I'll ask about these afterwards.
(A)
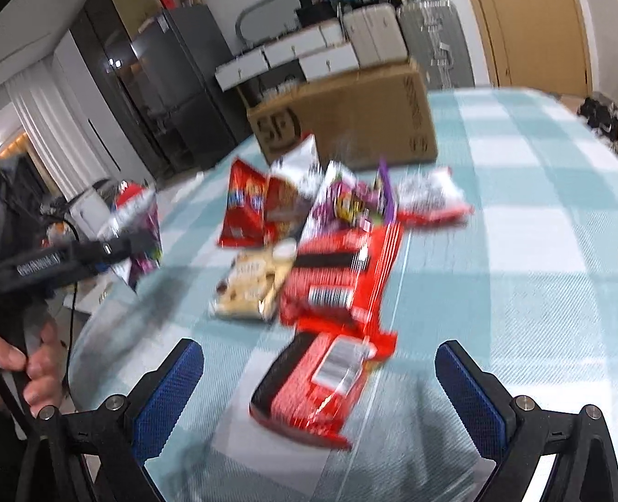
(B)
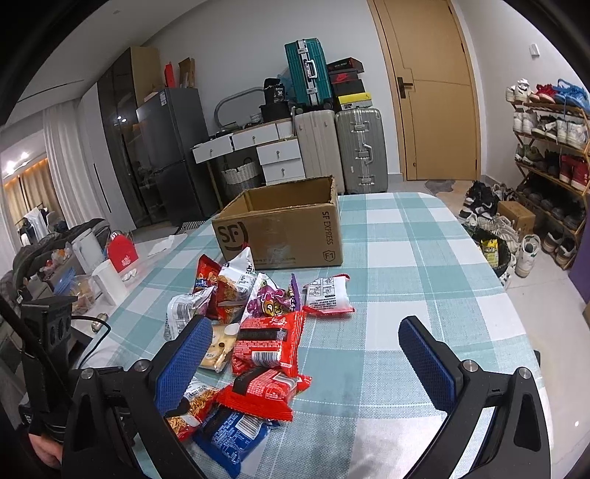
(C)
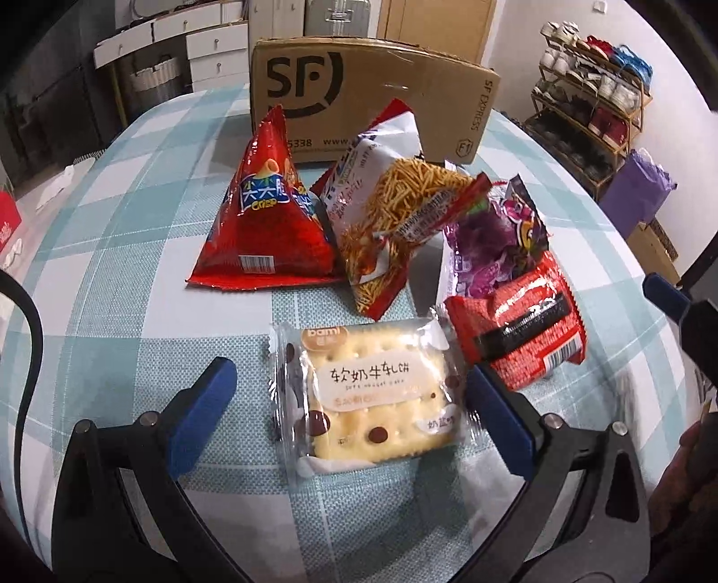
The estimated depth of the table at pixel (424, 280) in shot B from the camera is 30.8 centimetres.
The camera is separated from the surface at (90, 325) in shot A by 35.4 centimetres.
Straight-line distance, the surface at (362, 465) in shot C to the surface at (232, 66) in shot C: 197.0 centimetres.
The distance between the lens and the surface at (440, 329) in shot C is 13.4 centimetres.
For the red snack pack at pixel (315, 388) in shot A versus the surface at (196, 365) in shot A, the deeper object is the red snack pack at pixel (315, 388) in shot A.
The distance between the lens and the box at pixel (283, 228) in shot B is 35.9 centimetres.
